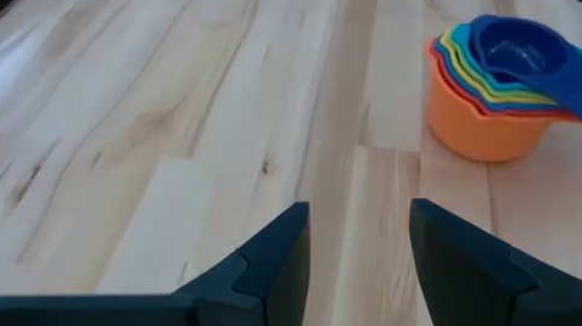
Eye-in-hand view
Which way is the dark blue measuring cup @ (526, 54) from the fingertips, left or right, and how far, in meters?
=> Something like 0.119 meters to the right.
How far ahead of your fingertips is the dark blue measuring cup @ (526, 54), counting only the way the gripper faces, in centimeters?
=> It's 15.9 centimeters.
